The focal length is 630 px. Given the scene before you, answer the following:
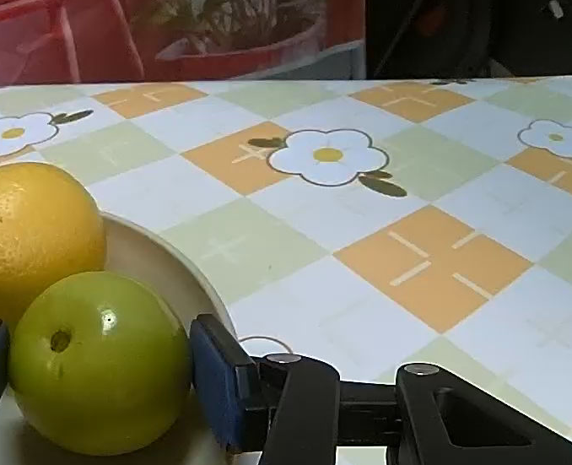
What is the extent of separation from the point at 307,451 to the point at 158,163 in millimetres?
238

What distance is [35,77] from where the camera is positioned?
34.44 inches

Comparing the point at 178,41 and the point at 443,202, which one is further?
the point at 178,41

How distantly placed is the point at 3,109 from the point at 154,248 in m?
0.230

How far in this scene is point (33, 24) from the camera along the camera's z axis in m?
0.835

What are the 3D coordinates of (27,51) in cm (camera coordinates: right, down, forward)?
(-37.6, -27.1, 85.0)

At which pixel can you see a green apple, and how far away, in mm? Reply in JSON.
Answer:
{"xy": [99, 363], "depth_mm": 118}

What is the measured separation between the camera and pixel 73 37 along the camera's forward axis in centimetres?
88.6

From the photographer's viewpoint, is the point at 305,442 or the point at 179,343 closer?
the point at 305,442

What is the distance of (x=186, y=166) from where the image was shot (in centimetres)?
29.2

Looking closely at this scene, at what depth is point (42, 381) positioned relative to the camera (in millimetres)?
119

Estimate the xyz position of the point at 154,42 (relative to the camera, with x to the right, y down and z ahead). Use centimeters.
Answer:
(-20.5, -30.7, 97.3)

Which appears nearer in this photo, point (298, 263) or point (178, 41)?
point (298, 263)

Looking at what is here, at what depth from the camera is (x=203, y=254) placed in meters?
0.235

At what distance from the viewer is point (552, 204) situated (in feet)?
0.835

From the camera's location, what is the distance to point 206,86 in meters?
0.378

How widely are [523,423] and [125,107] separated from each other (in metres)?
0.313

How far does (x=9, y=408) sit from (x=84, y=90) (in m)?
0.265
